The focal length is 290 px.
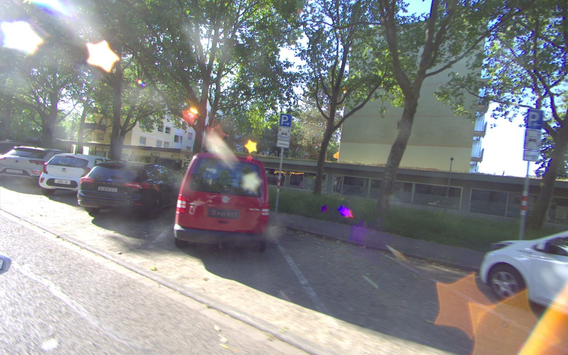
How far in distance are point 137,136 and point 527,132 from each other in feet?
178

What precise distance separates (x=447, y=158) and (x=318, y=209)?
793 inches

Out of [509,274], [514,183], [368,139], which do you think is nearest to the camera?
[509,274]

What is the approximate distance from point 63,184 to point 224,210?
801cm

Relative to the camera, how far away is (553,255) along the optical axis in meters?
4.09

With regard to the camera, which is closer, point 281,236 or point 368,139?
point 281,236

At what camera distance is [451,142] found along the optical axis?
2652 centimetres

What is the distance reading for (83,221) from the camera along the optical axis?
7.02 m

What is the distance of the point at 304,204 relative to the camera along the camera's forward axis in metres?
12.6

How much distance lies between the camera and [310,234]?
326 inches

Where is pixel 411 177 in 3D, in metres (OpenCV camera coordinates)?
(11.35, -0.69, 26.21)

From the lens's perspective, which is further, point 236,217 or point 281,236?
point 281,236

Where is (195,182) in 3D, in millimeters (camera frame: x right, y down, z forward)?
(-1918, -67, 6272)

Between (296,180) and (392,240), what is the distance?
23565mm

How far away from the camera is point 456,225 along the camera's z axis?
12084mm

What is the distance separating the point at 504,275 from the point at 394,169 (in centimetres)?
811

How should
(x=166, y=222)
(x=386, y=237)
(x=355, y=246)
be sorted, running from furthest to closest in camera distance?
(x=386, y=237)
(x=166, y=222)
(x=355, y=246)

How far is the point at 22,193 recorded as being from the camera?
10.2 meters

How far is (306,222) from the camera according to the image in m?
9.81

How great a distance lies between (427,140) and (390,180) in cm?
1792

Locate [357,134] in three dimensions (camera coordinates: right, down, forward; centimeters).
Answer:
(758, -520, 3076)

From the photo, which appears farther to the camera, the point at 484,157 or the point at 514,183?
the point at 484,157

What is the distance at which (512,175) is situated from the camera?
72.7 ft
